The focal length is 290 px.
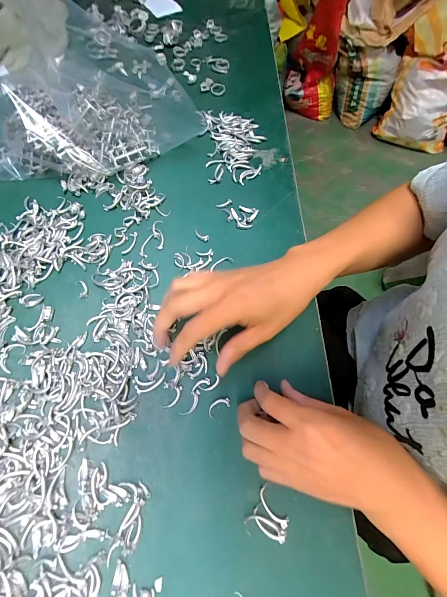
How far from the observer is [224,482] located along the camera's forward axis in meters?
0.243

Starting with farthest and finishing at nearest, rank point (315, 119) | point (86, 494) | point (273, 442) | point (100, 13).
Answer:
1. point (315, 119)
2. point (100, 13)
3. point (86, 494)
4. point (273, 442)

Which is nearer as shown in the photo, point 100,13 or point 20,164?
point 20,164

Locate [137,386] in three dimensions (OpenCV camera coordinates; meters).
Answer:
(-0.080, 0.082, 0.268)

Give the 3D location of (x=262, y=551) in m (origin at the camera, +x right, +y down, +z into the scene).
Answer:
(0.031, 0.196, 0.224)

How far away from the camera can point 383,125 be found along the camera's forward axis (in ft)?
4.814

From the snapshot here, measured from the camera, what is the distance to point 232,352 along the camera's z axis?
0.243m

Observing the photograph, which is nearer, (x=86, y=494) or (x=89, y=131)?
(x=86, y=494)

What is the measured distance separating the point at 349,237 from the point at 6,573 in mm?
386

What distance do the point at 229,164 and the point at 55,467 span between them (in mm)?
379

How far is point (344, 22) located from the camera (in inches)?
50.28

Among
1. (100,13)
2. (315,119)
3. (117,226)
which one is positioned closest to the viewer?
(117,226)

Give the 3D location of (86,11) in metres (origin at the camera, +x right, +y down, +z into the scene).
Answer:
(-0.234, -0.490, 0.492)

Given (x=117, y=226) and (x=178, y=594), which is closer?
(x=178, y=594)

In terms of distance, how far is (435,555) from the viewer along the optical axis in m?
0.190

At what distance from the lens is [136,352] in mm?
281

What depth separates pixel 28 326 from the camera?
289mm

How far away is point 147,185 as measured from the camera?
35.2 cm

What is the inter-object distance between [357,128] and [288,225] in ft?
5.336

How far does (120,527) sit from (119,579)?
0.101 feet

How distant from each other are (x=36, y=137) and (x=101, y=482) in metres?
0.368

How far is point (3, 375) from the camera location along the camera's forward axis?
269 millimetres

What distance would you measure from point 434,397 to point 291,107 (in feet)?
5.836
